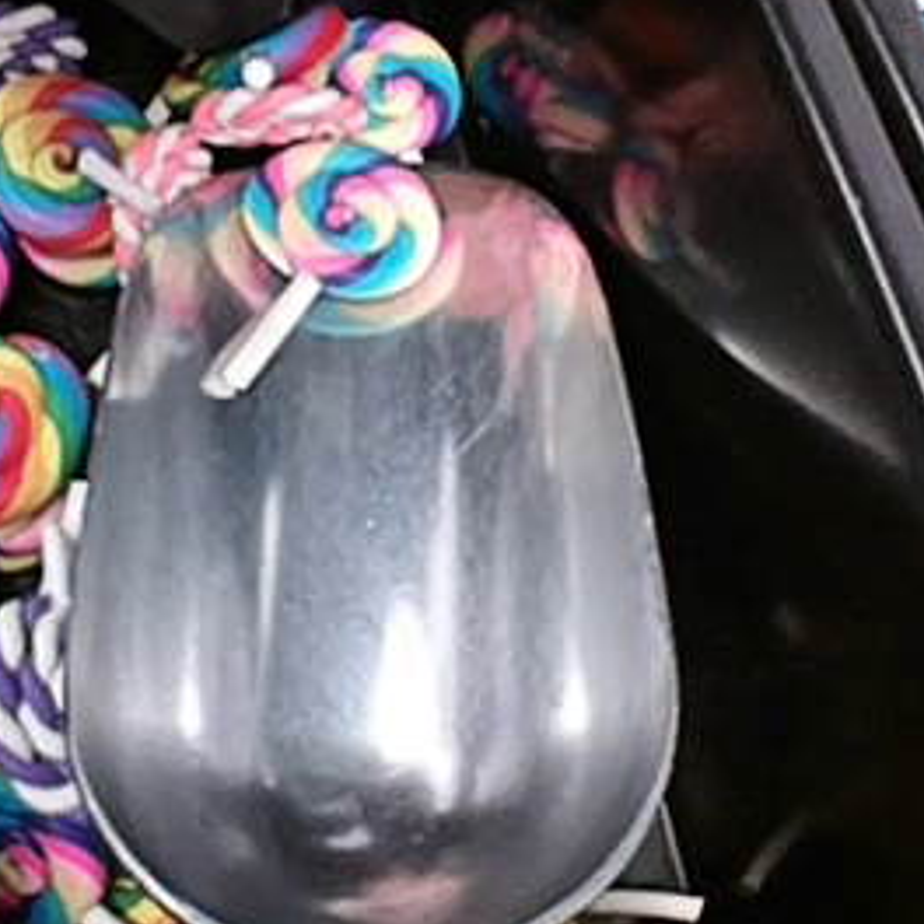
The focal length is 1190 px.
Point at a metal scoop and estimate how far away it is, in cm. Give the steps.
Position in the image: (376, 659)
Edges: (75, 720), (673, 690)
Size in the image = √((673 − 75)² + (720 − 690)²) = 599 px
Actual size ≈ 5.6 cm
Distance from the camera = focal length × actual size / size in the image = 1190 × 5.6 / 599 = 11.1 cm
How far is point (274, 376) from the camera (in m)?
0.11
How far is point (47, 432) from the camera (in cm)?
14.2
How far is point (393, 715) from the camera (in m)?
0.10
